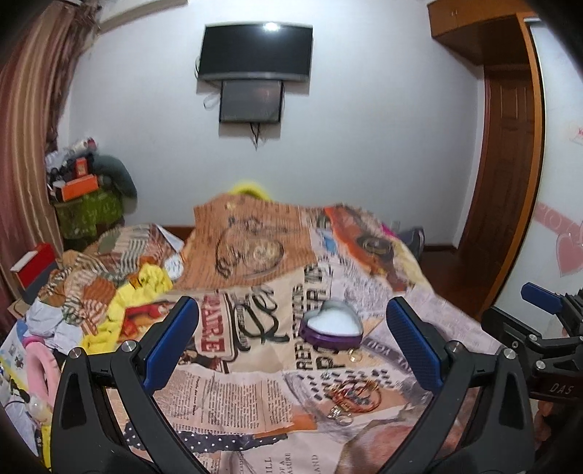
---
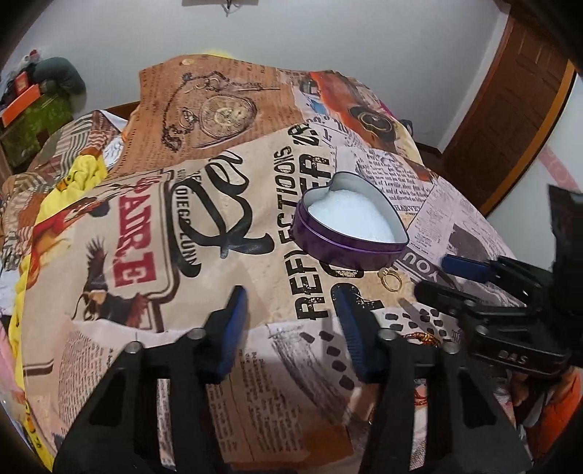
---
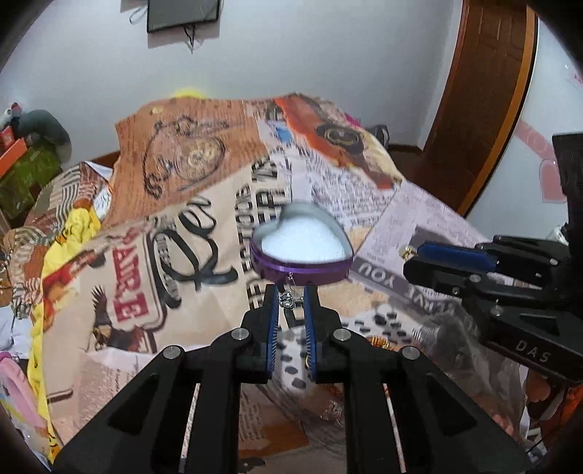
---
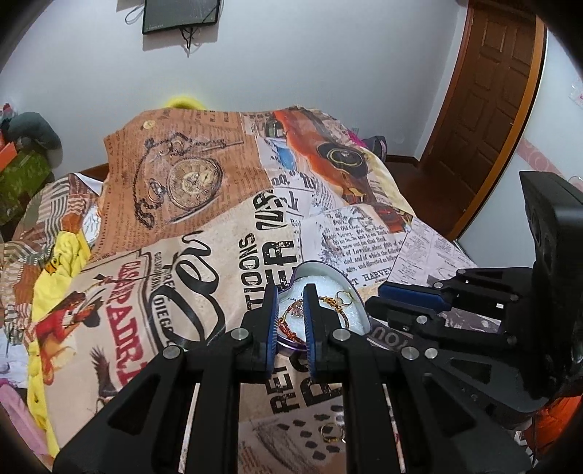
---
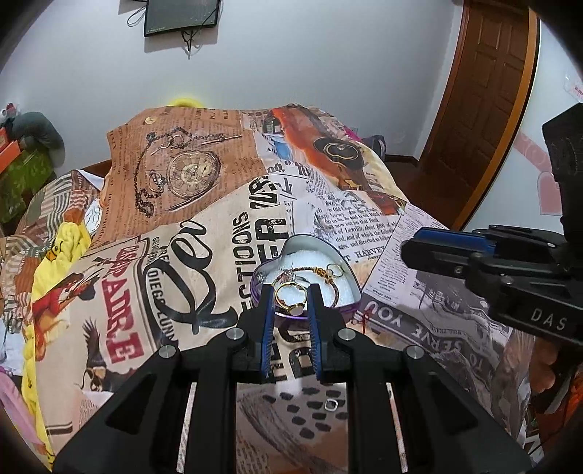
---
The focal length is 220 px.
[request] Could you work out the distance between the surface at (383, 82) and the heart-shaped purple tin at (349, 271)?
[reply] I'd say 1719 mm.
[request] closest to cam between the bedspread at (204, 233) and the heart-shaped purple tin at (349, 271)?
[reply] The heart-shaped purple tin, by the look of it.
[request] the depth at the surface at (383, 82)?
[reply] I'd estimate 1296 mm.
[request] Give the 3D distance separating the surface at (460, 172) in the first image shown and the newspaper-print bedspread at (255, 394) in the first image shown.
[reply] I'd say 2296 mm.
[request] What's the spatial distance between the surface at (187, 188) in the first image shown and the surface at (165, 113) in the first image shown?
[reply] It comes to 576 mm.
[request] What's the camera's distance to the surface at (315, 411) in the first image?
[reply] It's about 197 mm away.
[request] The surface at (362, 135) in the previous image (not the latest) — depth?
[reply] The surface at (362, 135) in the previous image (not the latest) sits about 1606 mm away.
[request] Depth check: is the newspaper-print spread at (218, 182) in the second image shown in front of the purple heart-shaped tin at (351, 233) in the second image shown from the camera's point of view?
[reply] no
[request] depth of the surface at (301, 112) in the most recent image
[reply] Roughly 675 mm.
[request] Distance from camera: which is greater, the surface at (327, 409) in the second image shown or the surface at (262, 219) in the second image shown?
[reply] It would be the surface at (262, 219) in the second image shown.
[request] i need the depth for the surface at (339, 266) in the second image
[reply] Its depth is about 182 mm.
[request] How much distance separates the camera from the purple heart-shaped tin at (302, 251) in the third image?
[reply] It's about 216 mm away.
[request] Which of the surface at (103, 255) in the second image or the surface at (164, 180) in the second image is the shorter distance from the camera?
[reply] That's the surface at (103, 255) in the second image.
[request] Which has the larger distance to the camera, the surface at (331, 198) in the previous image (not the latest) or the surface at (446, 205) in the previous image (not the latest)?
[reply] The surface at (446, 205) in the previous image (not the latest) is further away.
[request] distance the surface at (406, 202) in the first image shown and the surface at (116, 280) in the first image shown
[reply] Around 1978 mm.
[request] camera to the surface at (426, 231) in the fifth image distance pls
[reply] Somewhere near 133 mm.
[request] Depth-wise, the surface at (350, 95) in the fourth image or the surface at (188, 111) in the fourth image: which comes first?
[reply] Closer: the surface at (188, 111) in the fourth image
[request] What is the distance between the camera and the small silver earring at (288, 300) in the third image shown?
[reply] It's 197 mm away.
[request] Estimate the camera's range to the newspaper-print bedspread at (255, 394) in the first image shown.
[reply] Looks like 225 mm.
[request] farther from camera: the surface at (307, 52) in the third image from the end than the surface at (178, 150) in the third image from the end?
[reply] yes
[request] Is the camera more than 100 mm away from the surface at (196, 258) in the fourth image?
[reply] yes
